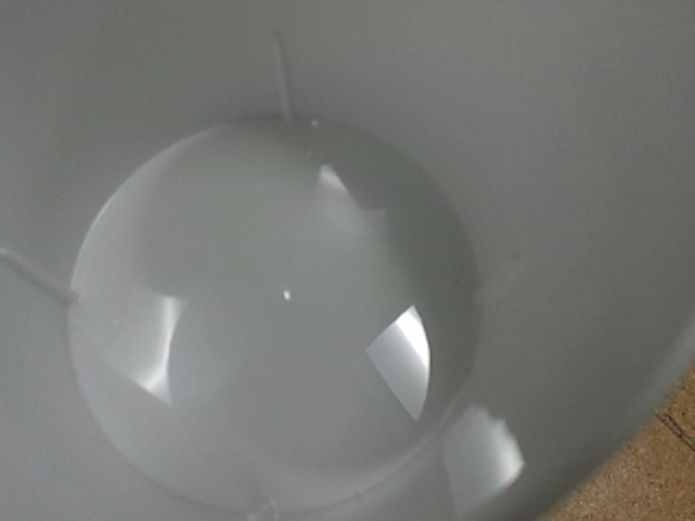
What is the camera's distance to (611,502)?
35.0 cm

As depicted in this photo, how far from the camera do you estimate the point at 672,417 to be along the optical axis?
0.364m

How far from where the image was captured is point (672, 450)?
35.8 centimetres

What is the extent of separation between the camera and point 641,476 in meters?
0.354

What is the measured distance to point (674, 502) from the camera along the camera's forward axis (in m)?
0.348
